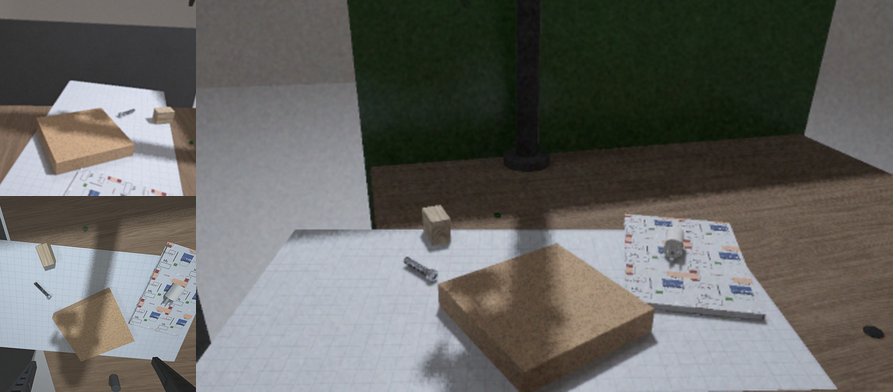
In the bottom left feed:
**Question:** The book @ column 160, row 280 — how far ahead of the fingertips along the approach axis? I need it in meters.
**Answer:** 0.299 m

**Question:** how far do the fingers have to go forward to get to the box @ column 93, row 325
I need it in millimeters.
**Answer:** 284 mm

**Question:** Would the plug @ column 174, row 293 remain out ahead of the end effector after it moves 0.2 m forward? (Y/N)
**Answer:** Y

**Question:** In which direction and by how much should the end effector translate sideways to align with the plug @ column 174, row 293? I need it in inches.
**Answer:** right by 9.2 in

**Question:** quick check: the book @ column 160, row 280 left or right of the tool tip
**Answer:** right

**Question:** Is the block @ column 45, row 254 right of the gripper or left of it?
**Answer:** left

